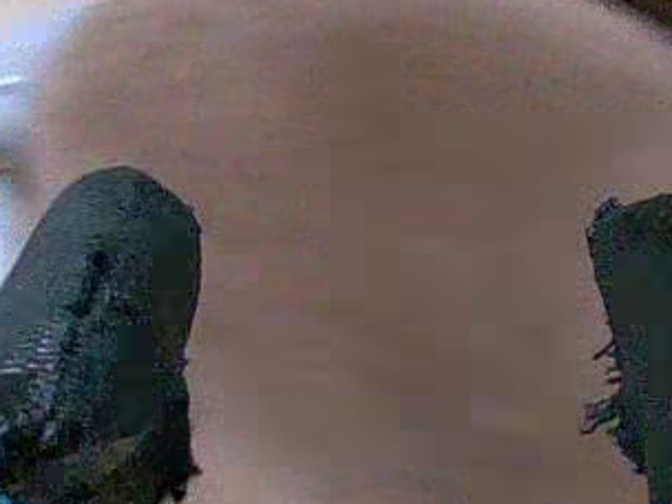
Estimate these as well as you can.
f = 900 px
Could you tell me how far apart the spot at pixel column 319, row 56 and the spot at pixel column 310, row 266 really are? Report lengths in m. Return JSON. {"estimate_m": 0.200}
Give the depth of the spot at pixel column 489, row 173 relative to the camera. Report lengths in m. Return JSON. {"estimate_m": 0.536}
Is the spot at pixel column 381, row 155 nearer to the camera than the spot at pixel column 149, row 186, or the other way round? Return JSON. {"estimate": "spot at pixel column 149, row 186"}
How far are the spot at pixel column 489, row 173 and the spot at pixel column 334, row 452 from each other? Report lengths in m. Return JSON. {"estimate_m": 0.203}
